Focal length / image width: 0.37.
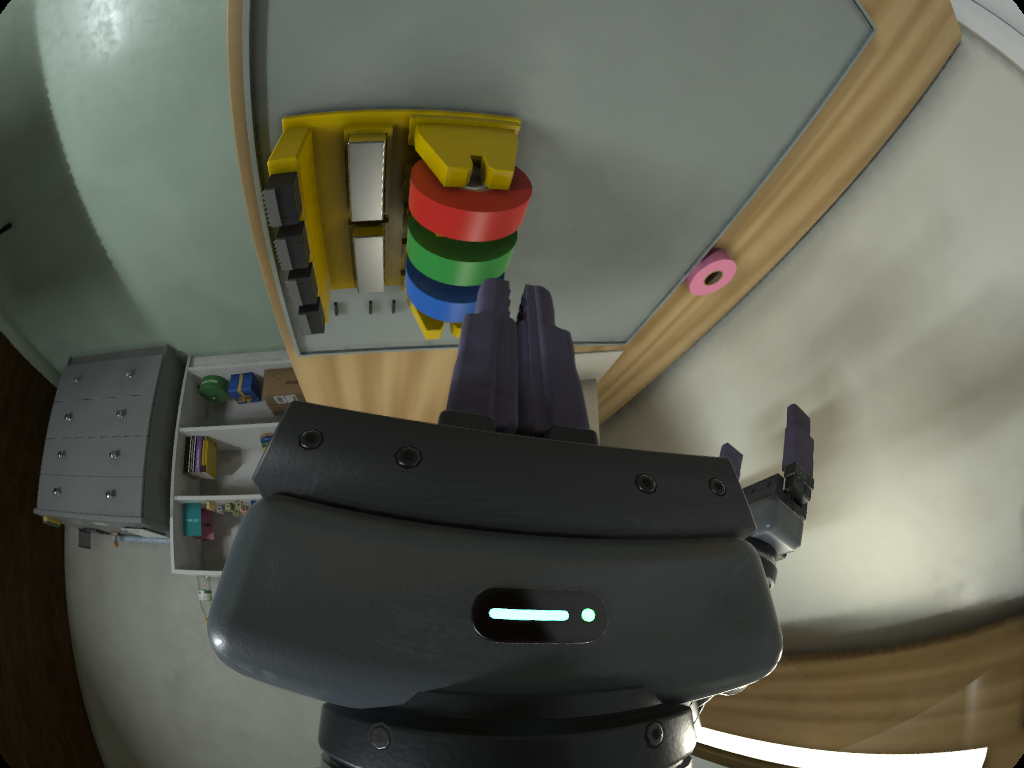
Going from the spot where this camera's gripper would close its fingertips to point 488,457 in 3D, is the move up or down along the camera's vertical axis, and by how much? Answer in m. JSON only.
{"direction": "down", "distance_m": 0.041}

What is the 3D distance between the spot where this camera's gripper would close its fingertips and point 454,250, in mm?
72

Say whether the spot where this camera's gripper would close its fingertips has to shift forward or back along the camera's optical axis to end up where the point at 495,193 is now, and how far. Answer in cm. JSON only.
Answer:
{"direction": "forward", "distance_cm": 2.7}

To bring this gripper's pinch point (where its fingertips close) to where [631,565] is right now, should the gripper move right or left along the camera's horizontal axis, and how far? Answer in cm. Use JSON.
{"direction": "right", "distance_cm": 1.9}

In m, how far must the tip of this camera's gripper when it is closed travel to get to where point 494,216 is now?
0.06

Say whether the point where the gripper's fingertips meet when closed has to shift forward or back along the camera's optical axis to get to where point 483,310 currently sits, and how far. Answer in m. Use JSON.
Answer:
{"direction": "back", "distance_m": 0.030}

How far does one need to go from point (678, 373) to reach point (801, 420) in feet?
1.25

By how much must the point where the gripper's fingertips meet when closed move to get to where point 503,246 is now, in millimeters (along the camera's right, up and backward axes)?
(-4, 50, -59)

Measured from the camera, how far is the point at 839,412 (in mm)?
359

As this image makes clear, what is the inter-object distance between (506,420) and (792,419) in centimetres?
31.8

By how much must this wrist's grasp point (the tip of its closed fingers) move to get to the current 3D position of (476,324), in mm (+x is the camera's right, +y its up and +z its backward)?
(-10, -11, 39)

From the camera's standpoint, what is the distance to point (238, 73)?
0.12 metres

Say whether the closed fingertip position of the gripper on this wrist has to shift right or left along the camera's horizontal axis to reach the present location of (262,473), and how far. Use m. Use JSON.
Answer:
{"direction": "left", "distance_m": 0.040}

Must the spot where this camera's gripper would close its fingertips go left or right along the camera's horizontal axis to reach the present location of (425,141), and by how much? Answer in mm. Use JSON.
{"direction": "left", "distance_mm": 45}

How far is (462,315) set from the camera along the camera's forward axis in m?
0.24

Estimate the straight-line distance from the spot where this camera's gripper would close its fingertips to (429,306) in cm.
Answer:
9.7

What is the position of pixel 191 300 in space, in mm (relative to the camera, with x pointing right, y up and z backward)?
(-1332, 347, -1161)

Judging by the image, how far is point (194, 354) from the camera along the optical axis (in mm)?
1437

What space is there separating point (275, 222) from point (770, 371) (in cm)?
58.8

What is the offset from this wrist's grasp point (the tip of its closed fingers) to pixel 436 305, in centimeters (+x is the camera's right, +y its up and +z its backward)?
(-4.6, 2.0, -7.7)
